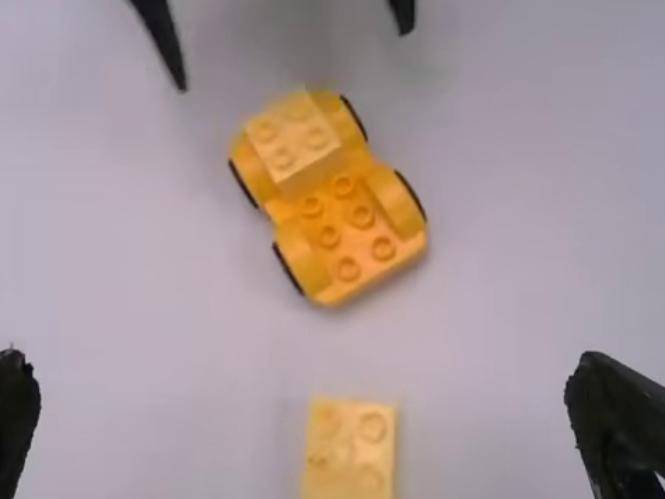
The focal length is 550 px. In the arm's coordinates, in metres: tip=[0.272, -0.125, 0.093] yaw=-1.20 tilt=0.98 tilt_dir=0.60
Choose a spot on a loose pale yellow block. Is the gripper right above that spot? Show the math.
Loose pale yellow block: pixel (349, 460)
Where the gripper would land: (411, 431)
Offset right in the picture ≈ -0.020 m
Offset up in the picture ≈ -0.009 m
Picture right, in the arm's axes = (cos(yaw), sin(yaw)) = (cos(-1.20), sin(-1.20)) = (0.362, -0.932)
Picture up, in the arm's axes = (-sin(yaw), cos(yaw)) = (0.932, 0.362)
Move = offset right × picture right + offset up × picture up = -0.020 × (0.362, -0.932) + (-0.009) × (0.932, 0.362) = (-0.016, 0.015) m
Goal = tip + move = (0.272, -0.125) + (-0.016, 0.015) = (0.256, -0.110) m
Distance to move = √((-0.016)² + 0.015²) = 0.022 m
Lined up (within 0.02 m)? 0.022 ≥ 0.02, so no
